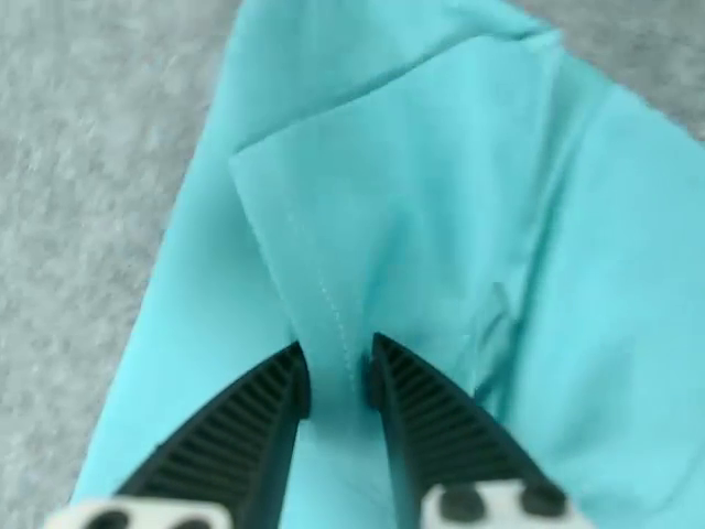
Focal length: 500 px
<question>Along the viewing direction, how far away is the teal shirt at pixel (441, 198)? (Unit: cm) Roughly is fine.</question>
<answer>15</answer>
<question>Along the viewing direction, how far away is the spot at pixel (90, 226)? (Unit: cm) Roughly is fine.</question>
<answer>20</answer>
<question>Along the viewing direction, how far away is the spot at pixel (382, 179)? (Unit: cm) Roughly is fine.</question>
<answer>15</answer>
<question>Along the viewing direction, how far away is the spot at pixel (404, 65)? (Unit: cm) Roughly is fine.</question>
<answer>15</answer>
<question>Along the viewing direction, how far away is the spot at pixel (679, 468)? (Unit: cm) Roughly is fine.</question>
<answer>14</answer>
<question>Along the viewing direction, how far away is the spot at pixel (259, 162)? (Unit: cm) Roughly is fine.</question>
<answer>16</answer>
